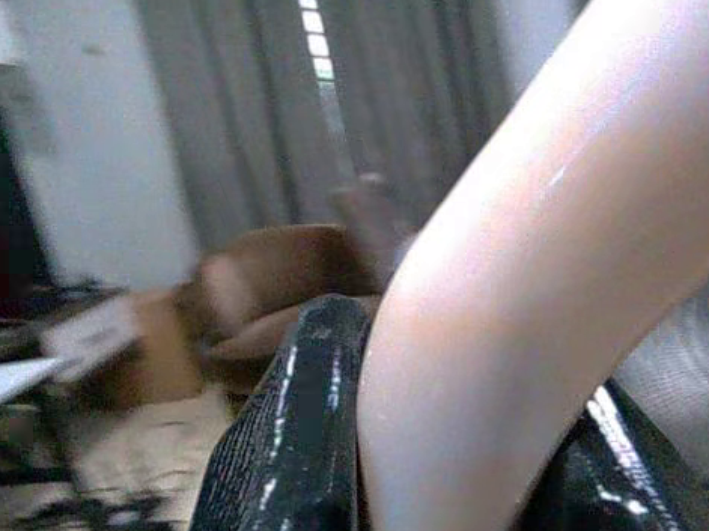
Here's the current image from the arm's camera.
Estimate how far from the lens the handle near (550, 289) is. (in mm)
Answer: 56
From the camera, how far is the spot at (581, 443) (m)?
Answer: 0.060
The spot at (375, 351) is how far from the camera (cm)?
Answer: 6.6
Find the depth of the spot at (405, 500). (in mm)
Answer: 62
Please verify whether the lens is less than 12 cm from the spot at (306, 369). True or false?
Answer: True.
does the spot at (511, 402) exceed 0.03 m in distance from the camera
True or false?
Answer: True.
